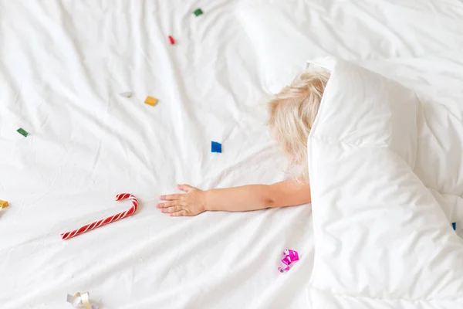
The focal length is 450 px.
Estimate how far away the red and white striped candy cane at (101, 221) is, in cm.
100.0
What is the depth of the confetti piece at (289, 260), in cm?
95.2
